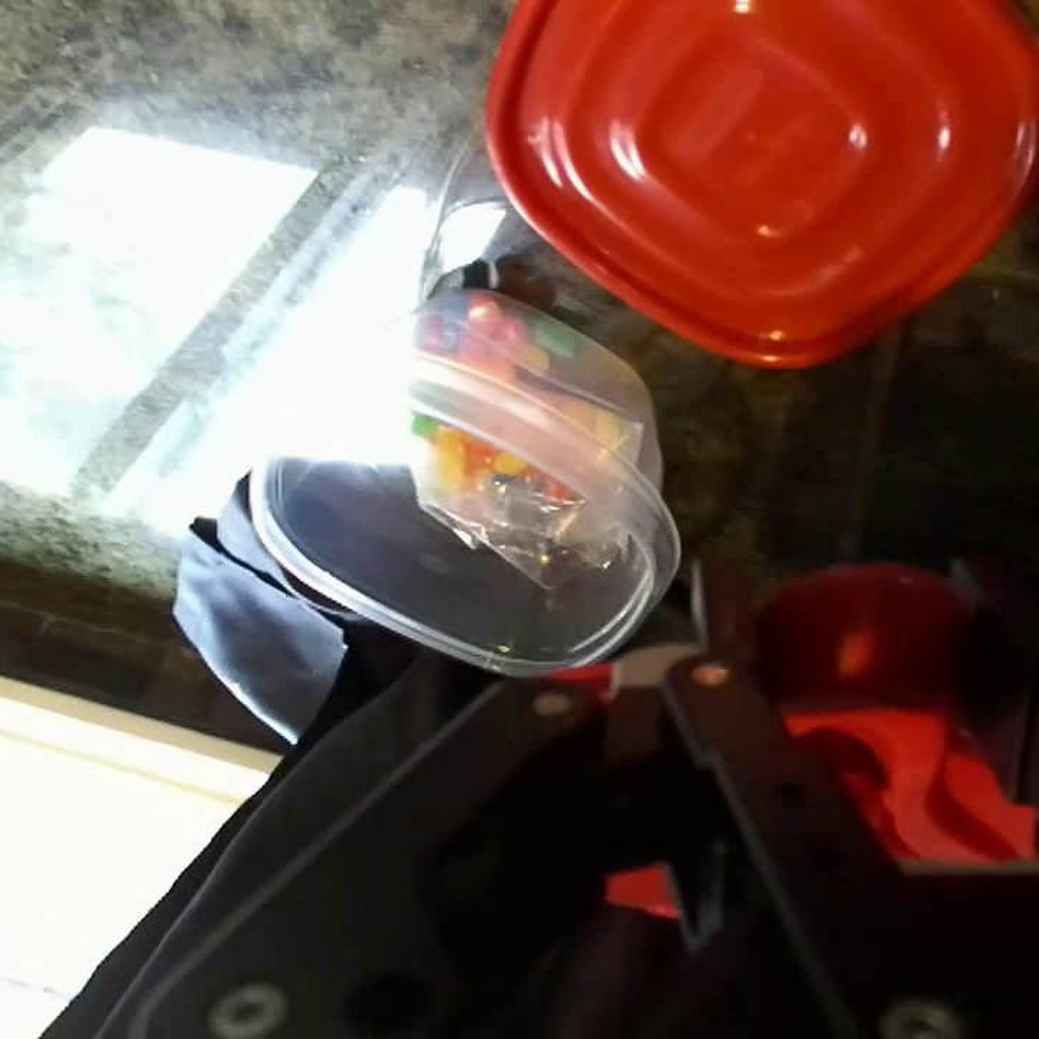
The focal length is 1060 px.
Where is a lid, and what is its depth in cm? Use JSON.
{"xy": [762, 153], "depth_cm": 33.6}
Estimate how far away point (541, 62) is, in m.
0.33
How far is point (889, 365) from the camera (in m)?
0.39
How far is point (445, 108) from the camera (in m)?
0.36
